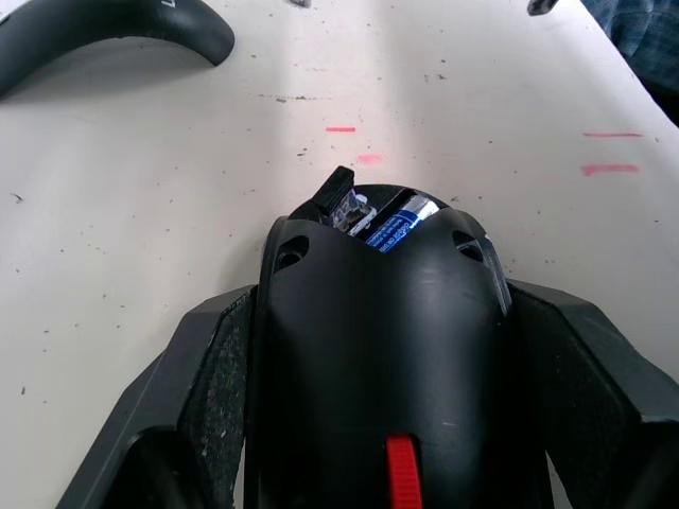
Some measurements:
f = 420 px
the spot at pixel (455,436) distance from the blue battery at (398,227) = 2 inches.
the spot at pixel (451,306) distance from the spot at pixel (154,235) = 4 inches.
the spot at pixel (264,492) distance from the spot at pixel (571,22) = 11 inches.
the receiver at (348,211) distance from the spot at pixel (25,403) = 4 inches.
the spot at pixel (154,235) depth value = 5 inches.
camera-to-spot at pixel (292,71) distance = 8 inches.
